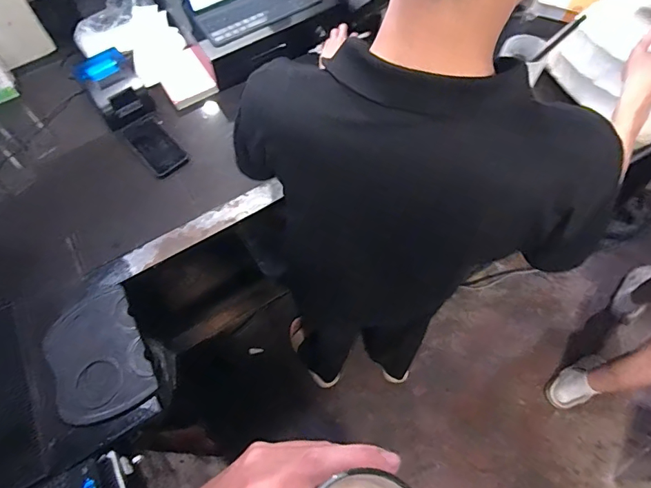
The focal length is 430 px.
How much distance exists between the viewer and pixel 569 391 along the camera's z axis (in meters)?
1.492

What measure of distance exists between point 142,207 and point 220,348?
787 mm

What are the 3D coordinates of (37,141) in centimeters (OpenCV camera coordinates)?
(-68.9, -24.5, 95.9)

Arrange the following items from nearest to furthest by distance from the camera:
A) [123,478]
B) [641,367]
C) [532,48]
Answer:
[123,478] → [532,48] → [641,367]

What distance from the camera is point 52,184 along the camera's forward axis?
3.718 ft

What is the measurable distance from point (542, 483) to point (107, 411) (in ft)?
4.328

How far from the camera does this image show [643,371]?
48.85 inches

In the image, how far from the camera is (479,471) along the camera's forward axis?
1.380m

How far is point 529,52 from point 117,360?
92.3cm

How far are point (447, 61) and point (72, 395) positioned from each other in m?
0.703

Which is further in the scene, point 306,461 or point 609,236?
point 609,236

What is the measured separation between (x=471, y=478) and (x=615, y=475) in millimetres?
478

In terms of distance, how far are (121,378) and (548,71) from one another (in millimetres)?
1026

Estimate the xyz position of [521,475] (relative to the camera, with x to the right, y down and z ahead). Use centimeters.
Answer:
(58.7, 69.8, 143.0)

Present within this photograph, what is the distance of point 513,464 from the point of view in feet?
4.678

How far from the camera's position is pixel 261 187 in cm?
82.7

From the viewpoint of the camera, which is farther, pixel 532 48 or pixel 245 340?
pixel 245 340

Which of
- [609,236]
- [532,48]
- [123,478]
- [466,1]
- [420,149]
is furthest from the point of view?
[609,236]

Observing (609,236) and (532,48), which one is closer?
(532,48)

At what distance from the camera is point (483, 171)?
457 mm

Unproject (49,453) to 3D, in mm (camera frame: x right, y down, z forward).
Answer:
(-413, 310, 635)

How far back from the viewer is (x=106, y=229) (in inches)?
31.51

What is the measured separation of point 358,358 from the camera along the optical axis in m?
1.563
